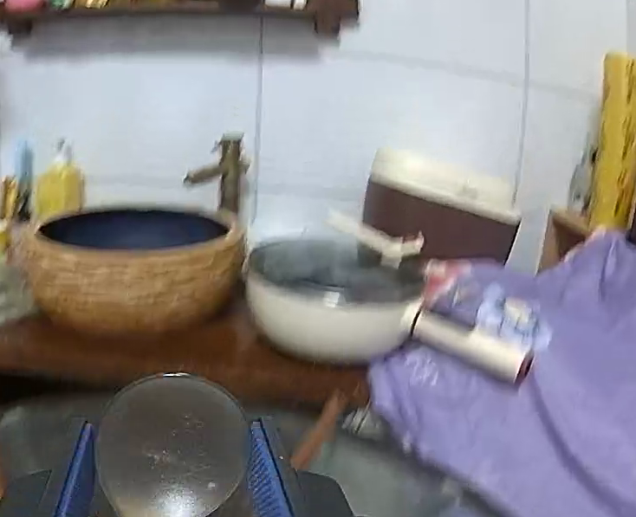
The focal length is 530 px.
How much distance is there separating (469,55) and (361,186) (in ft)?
1.264

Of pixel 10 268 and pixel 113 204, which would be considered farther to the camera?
pixel 113 204

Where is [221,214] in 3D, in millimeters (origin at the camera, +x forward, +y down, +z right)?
(1016, -86, -185)

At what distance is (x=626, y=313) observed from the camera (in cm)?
80.7

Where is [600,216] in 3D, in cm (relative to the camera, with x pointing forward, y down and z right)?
(102.0, -9.6, 61.3)

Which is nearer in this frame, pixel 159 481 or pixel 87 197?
pixel 159 481

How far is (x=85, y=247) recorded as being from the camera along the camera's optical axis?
37.20 inches

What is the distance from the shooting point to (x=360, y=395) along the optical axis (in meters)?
0.740

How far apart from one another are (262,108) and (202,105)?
127mm

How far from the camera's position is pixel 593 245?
3.144 ft

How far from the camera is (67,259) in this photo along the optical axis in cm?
70.0

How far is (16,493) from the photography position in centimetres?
7.7

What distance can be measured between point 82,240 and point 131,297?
299 millimetres

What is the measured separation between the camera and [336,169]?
113.4cm

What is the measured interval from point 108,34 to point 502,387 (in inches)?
39.36

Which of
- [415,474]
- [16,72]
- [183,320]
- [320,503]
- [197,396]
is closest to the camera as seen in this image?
[320,503]

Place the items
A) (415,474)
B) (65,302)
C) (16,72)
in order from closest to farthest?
(415,474) → (65,302) → (16,72)

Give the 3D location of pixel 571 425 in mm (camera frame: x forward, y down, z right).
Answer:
(629, 206, 350)

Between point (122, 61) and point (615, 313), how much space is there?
1.077 meters

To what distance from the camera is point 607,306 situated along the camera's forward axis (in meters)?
0.858

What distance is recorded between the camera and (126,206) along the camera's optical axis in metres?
1.022

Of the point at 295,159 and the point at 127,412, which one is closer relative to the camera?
the point at 127,412

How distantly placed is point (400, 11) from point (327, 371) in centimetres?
75.8
